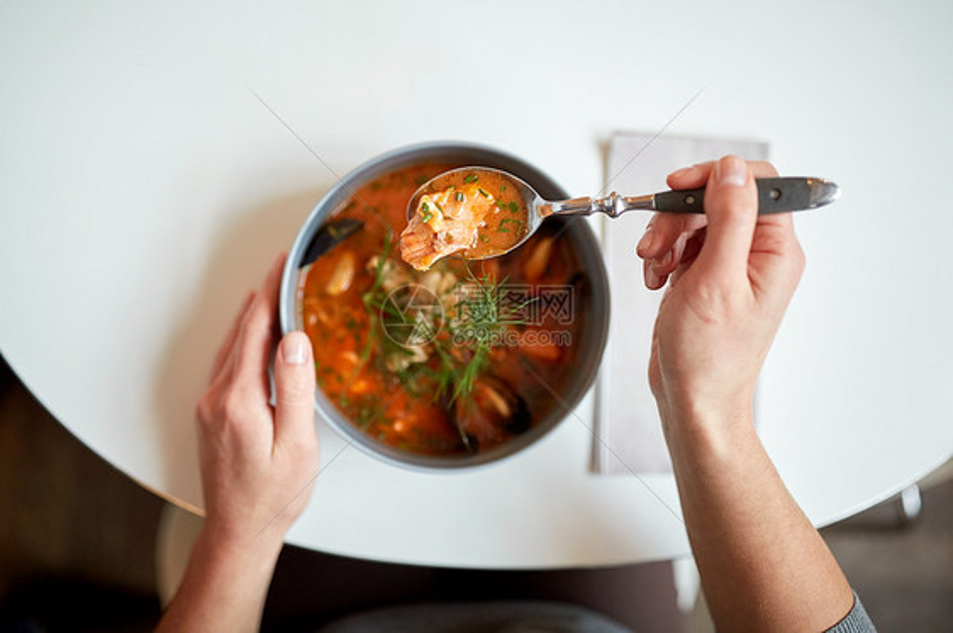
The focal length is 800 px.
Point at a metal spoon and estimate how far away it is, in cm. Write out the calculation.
Pixel: (624, 204)
Edge pixels: (407, 207), (838, 197)
Apparent size = sqrt((838 - 407)**2 + (207 - 197)**2) = 431 px
Actual size ~ 19.8 cm
Distance from the camera = focal length * actual size / apparent size = 800 * 19.8 / 431 = 36.8 cm
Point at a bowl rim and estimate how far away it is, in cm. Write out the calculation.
Pixel: (580, 246)
Edge pixels: (370, 162), (536, 440)
Apparent size = sqrt((536 - 370)**2 + (440 - 162)**2) = 324 px
Actual size ~ 16.9 cm
Distance from the camera = focal length * actual size / apparent size = 800 * 16.9 / 324 = 41.7 cm
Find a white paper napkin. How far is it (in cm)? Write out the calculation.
Pixel: (640, 302)
Edge pixels: (616, 472), (660, 136)
Apparent size = sqrt((660 - 616)**2 + (472 - 136)**2) = 339 px
Actual size ~ 21.3 cm
Distance from the camera = focal length * actual size / apparent size = 800 * 21.3 / 339 = 50.3 cm
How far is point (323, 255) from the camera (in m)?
0.451
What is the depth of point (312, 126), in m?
0.503
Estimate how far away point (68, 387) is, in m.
0.505
